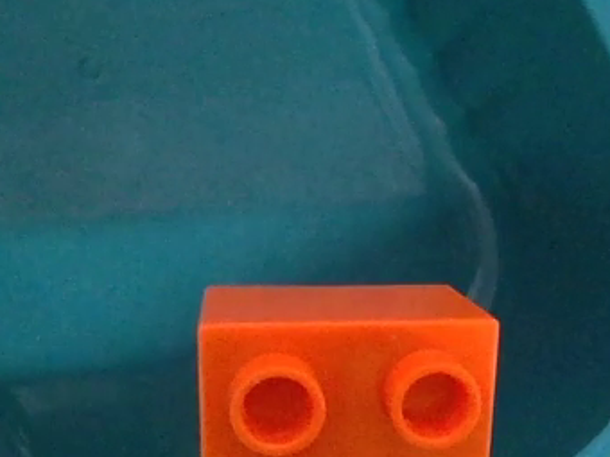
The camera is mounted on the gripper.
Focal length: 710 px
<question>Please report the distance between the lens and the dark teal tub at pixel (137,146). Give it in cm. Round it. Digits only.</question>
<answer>17</answer>
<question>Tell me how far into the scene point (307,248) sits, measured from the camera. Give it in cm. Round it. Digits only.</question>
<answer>17</answer>
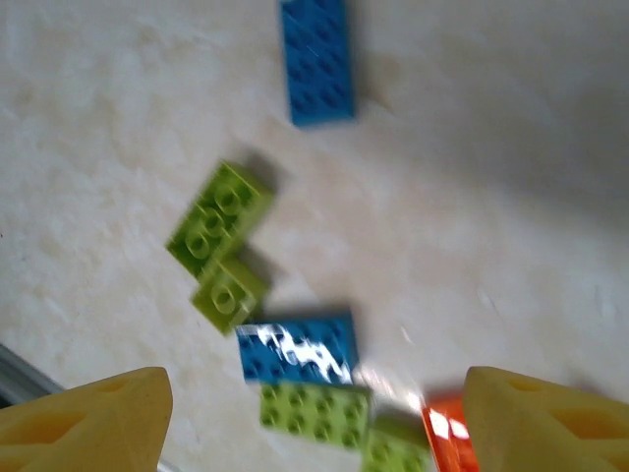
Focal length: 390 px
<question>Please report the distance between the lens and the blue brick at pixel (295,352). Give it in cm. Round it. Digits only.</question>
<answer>21</answer>
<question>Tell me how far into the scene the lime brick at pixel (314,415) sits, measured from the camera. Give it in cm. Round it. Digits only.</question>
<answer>21</answer>
